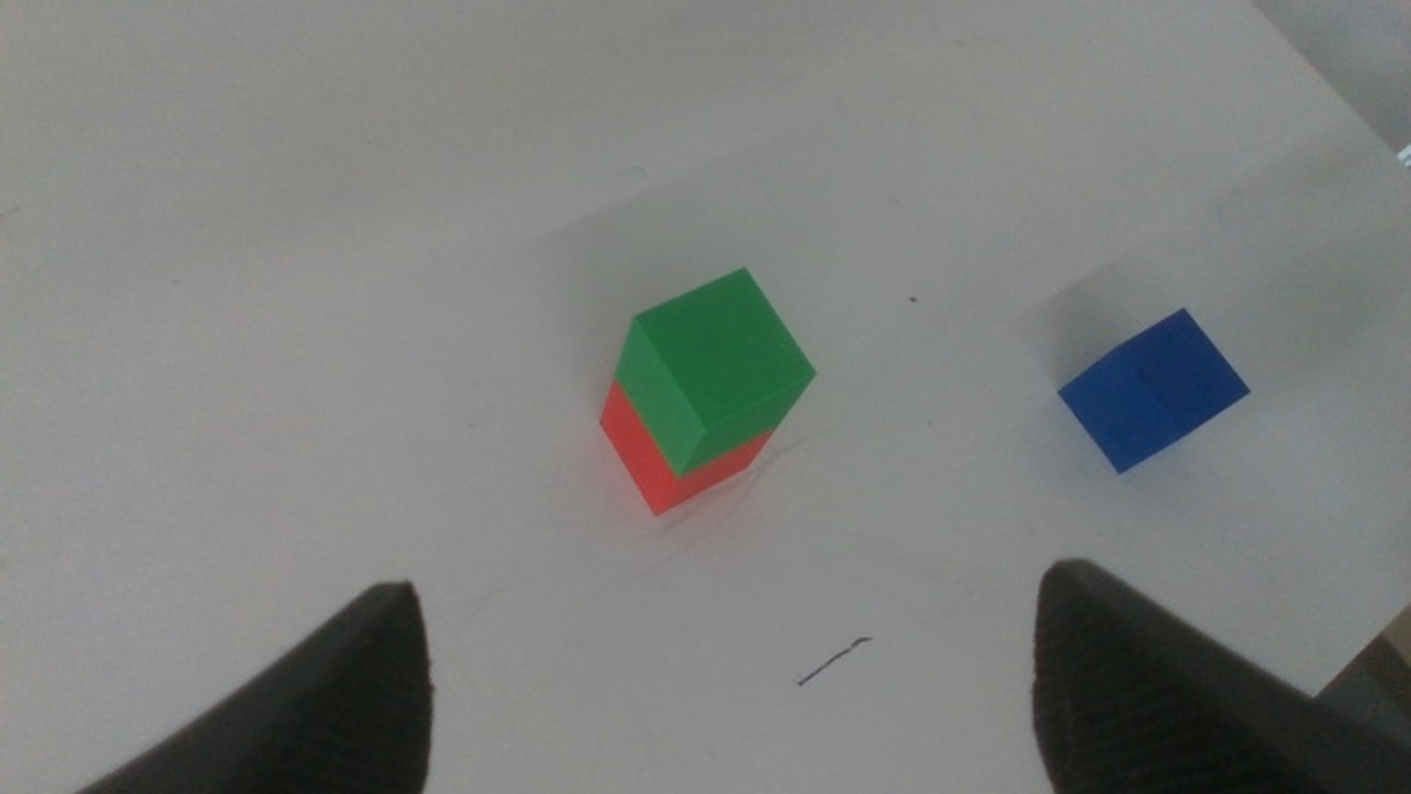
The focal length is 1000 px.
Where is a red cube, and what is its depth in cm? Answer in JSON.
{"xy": [640, 451], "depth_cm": 40.2}
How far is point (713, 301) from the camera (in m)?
0.361
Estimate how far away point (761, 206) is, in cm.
52.7
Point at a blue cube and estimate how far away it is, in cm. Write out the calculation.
Position in the image: (1154, 387)
Opposite edges: (1123, 344), (1183, 437)
Apparent size = sqrt((1183 - 1123)**2 + (437 - 344)**2) = 111 px
True size ~ 4.8 cm
Distance = focal length * true size / apparent size = 1000 * 4.8 / 111 = 43.2 cm
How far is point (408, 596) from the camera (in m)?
0.115
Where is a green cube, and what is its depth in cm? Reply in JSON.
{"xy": [711, 362], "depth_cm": 35.0}
